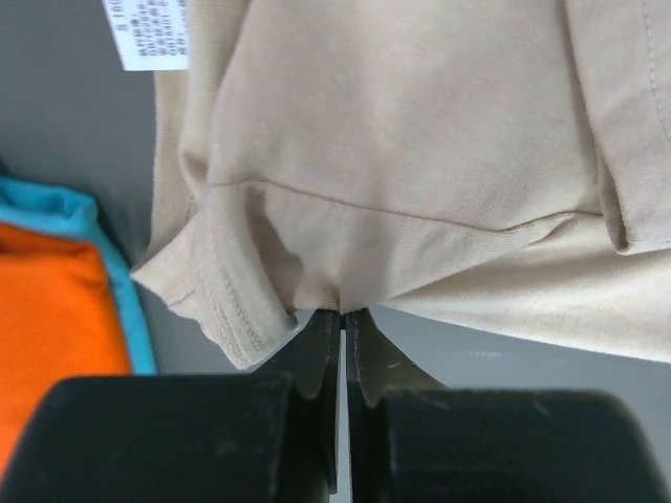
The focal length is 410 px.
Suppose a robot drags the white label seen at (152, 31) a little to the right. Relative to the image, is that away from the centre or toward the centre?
Toward the centre.
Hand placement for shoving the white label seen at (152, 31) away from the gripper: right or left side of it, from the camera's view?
Right.
